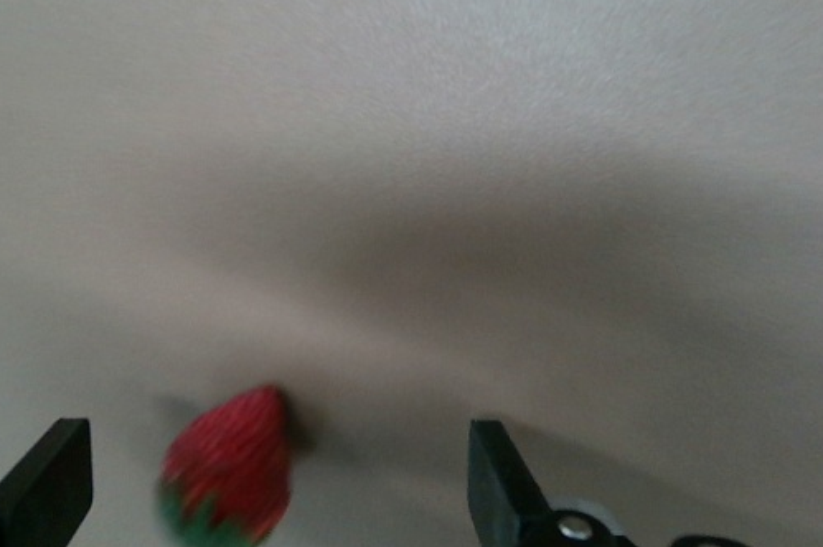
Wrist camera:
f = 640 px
Please report the left/right offset of the small red strawberry from the gripper. (Unit: millimetres) Reply in plain English.

It comes to 11 millimetres to the left.

Checking: how far is the small red strawberry from my camera right now, in millimetres? Reply in plain English.

The depth is 145 millimetres.

